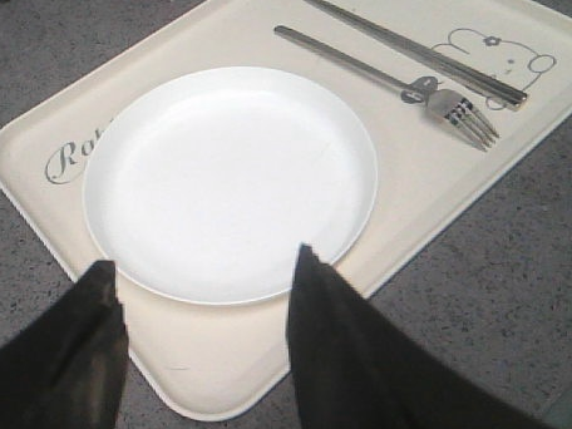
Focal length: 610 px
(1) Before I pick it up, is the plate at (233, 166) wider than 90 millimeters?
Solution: yes
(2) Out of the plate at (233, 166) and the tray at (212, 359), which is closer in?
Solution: the tray
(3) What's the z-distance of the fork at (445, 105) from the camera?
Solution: 408 millimeters
